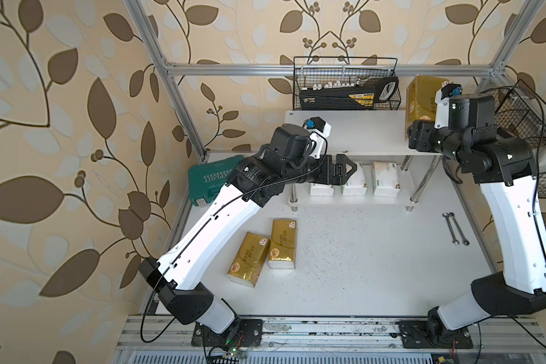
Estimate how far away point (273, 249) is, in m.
0.85
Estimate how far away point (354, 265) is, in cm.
89.3
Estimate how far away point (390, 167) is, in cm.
101.5
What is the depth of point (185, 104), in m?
1.08
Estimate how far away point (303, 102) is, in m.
0.86
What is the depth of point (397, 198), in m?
0.98
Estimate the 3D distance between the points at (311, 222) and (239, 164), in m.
0.59
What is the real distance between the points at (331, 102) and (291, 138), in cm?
45.8
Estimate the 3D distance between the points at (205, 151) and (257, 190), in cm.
95.3
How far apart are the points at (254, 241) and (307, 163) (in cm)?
45.1
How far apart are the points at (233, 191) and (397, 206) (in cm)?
72.4
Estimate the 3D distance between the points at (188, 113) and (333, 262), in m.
0.85
